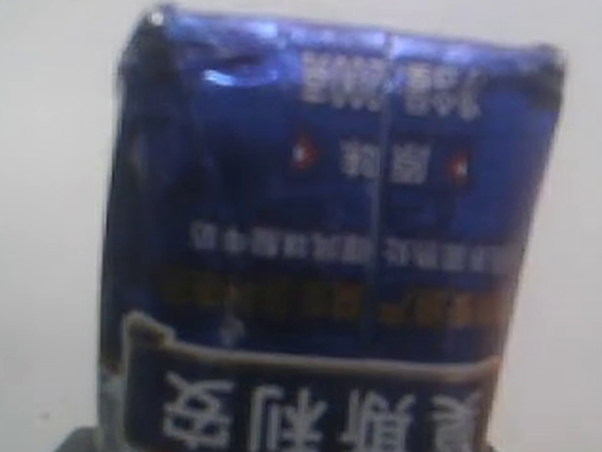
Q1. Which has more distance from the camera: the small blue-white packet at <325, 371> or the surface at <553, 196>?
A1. the surface at <553, 196>

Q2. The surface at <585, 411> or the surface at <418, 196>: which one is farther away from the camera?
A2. the surface at <585, 411>

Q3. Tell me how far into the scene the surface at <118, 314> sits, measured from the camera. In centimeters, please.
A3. 8.2 cm

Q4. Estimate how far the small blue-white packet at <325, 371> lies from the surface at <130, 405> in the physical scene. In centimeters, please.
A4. 1.8 cm

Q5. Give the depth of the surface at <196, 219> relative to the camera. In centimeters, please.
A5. 7.7 cm

